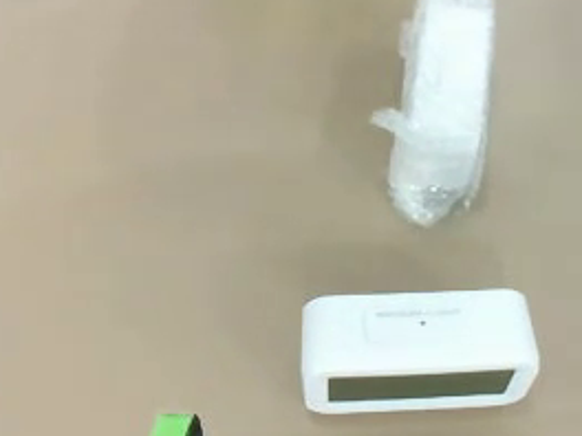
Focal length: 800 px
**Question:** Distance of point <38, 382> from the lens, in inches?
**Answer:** 20.1 in from the camera.

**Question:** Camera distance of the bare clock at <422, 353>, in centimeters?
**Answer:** 43.5 cm.

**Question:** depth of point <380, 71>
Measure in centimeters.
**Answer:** Close to 64.1 cm.

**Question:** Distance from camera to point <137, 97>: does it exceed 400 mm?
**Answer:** yep

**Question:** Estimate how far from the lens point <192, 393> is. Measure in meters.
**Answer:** About 0.502 m.

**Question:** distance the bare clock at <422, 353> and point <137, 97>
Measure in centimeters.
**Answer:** Around 32.6 cm, point to point.

